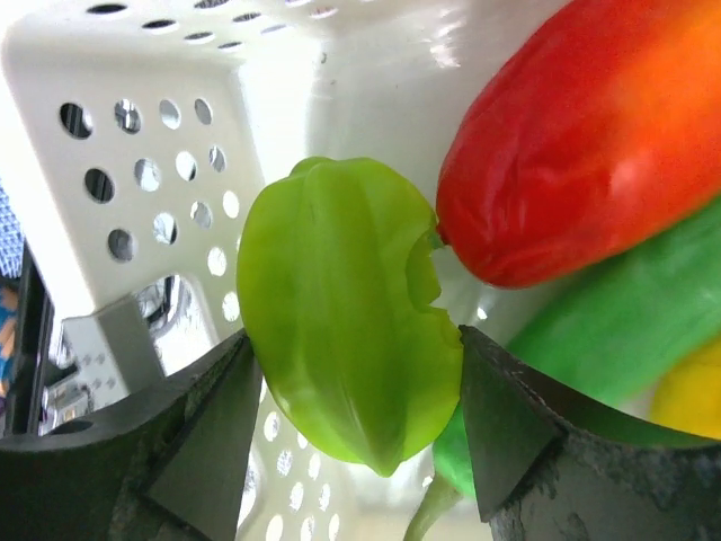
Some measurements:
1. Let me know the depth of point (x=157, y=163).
around 13 centimeters
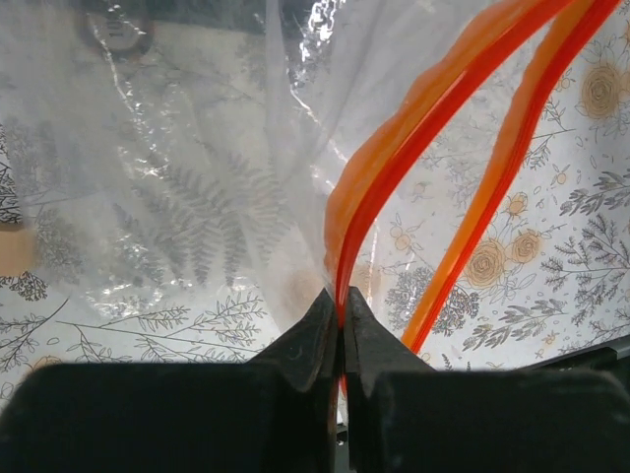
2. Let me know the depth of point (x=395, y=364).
around 8 centimeters
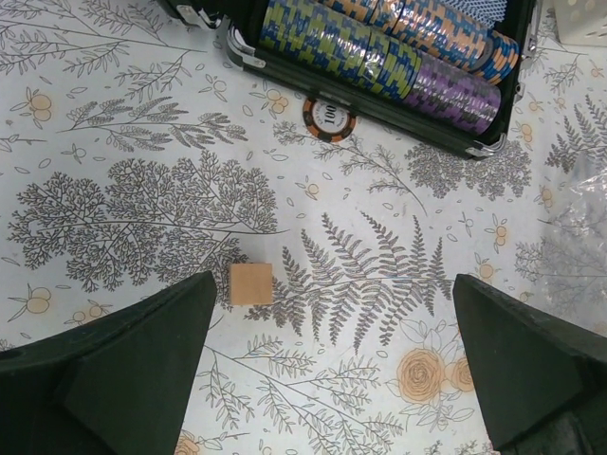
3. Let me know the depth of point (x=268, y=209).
around 28 centimeters
